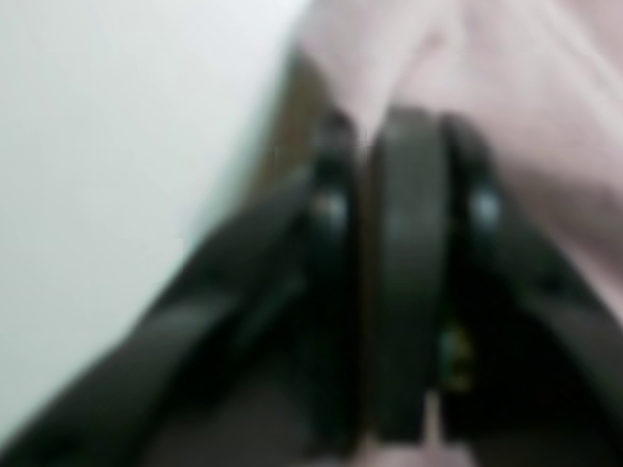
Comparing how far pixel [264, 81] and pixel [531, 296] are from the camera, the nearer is pixel [531, 296].
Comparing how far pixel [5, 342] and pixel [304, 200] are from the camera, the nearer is pixel [304, 200].
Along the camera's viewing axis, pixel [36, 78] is 15.2 centimeters out.
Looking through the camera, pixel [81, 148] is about 15.3 centimeters away.
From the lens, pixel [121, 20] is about 15.3 centimeters away.
